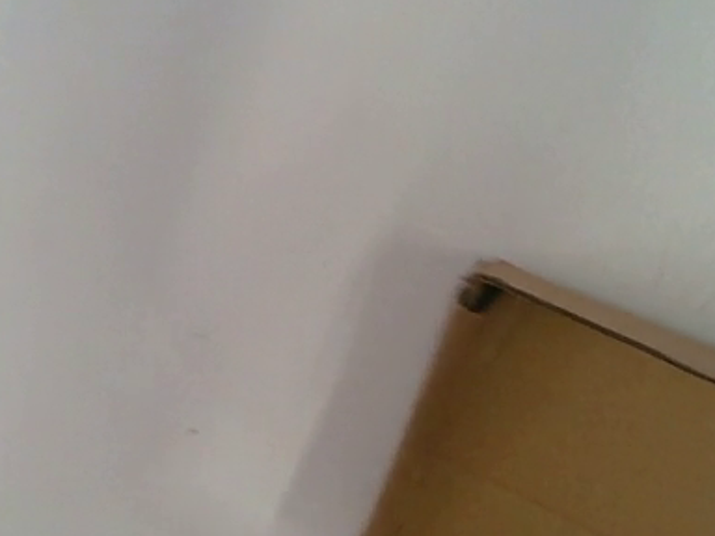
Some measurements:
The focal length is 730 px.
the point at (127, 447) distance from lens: 9.5 inches
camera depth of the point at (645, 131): 7.0 inches
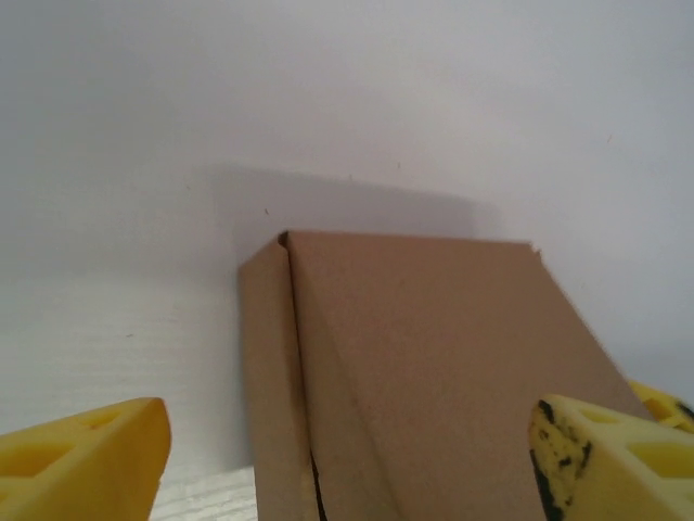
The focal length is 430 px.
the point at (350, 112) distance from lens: 8.1 inches
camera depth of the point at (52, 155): 5.6 inches
